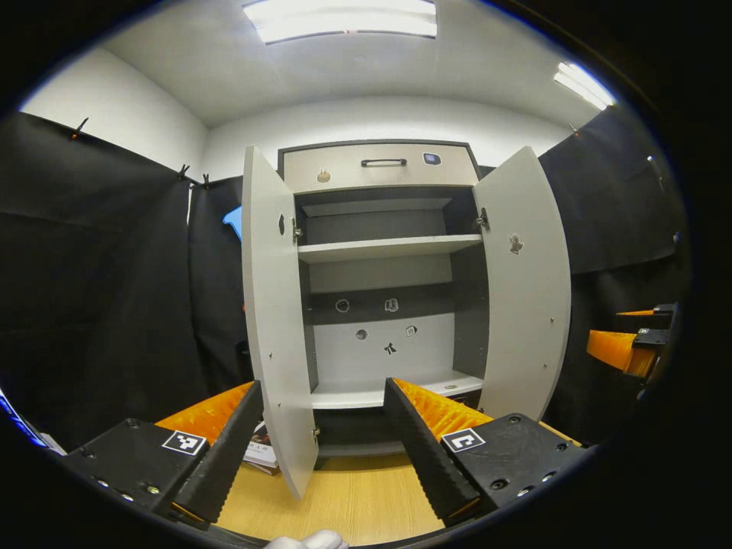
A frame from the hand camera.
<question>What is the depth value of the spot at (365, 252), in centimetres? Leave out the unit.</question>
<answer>59.9</answer>
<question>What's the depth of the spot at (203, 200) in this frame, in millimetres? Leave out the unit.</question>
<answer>870</answer>
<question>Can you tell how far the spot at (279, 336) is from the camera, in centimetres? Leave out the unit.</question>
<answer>33.1</answer>
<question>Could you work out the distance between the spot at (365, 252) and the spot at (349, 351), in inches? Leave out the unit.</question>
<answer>14.2</answer>
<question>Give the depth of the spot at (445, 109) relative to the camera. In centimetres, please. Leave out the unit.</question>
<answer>141.5</answer>
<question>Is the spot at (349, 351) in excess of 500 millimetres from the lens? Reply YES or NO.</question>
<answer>YES.</answer>
